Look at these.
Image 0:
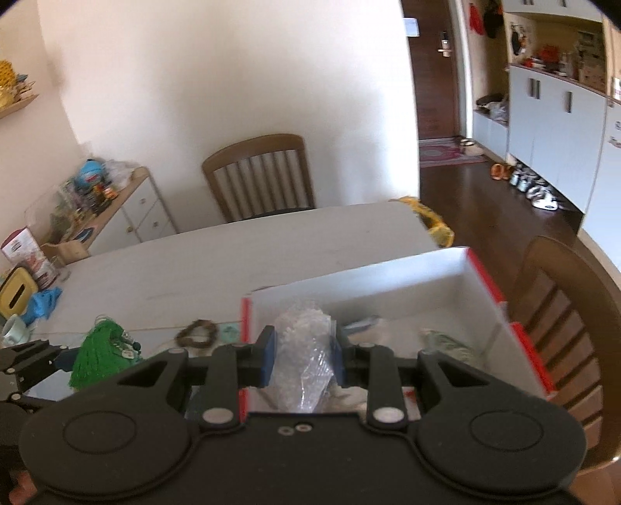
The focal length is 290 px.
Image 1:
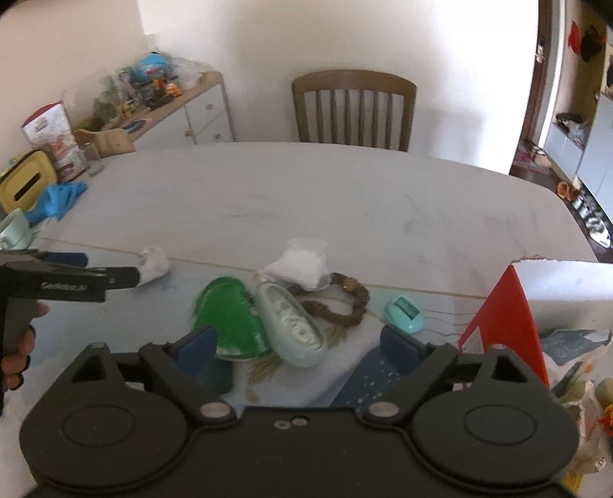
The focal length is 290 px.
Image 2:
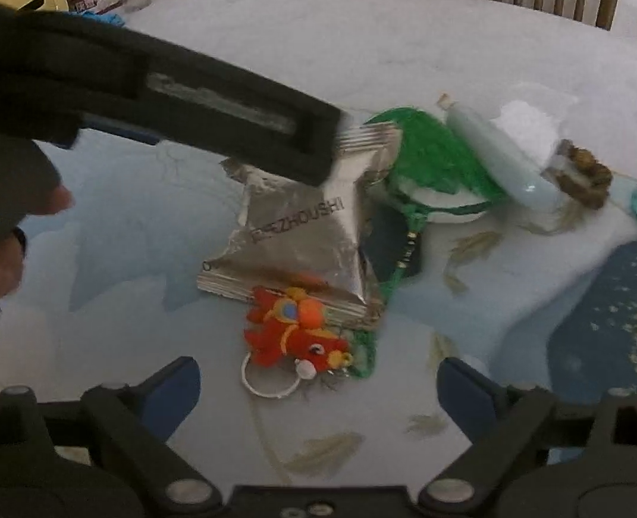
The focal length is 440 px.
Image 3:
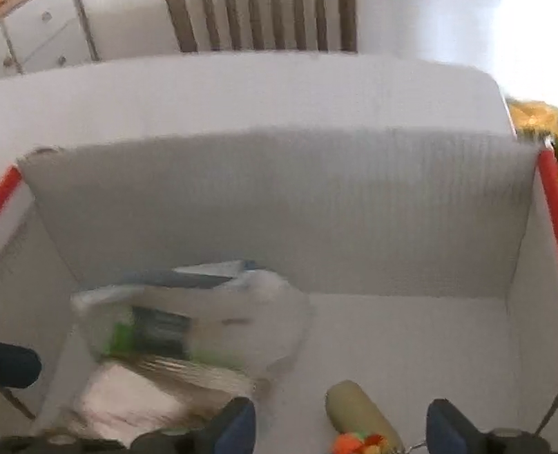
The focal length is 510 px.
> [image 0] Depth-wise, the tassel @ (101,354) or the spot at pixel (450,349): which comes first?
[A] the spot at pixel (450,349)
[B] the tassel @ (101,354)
[B]
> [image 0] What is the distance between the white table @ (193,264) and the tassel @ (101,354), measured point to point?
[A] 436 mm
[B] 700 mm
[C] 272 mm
[A]
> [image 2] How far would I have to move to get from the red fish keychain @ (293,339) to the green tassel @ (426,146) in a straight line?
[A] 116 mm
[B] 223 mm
[A]
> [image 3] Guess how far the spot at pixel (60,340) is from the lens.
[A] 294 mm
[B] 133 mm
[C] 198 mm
[A]
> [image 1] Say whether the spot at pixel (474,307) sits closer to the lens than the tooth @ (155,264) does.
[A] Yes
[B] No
[A]
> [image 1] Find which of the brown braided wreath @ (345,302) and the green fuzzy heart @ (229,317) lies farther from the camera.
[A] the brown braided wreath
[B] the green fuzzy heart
[A]
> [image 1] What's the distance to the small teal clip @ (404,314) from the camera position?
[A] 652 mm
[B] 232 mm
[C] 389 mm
[B]
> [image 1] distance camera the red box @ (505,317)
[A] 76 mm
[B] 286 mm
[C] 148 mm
[C]
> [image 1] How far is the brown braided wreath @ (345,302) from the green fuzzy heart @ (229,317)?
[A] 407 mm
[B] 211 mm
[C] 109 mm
[C]
